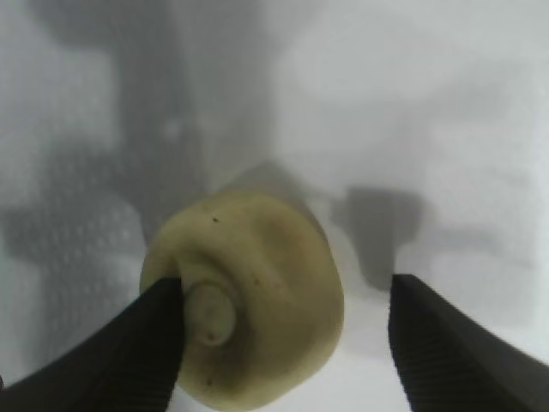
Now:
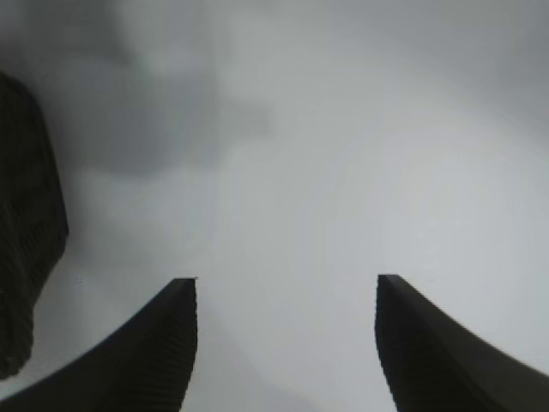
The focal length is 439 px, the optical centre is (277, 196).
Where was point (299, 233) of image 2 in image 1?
[372, 340]
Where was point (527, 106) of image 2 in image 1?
out of view
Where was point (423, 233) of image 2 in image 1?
out of view
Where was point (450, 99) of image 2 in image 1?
out of view
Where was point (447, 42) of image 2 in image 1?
out of view
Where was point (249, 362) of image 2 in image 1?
out of view
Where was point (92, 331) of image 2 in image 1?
out of view
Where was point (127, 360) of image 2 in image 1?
on the gripper
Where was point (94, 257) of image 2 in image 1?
out of view
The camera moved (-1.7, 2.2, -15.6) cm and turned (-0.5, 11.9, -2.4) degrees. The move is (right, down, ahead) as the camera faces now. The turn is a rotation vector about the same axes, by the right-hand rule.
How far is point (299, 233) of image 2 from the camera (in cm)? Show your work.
Match in image 1: (372, 340)
Lens distortion: small
Corrected for the turn = (372, 340) rotated by (0.5, -11.9, 2.4) degrees = (273, 335)
Disparity in y = 335 - 233 = 102 px
Pixels from centre = 335 - 196 = 139 px
Depth = (focal length * move down - pixels from centre * move ahead) / disparity = (439 * 2.2 - 139 * (-15.6)) / 102 = (965.8 - (-2168.4)) / 102 = 3134.2 / 102 = 30.7 cm
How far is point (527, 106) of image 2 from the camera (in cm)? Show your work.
Match in image 1: out of view, so can't triangulate
Depth by eye: about 29.1 cm
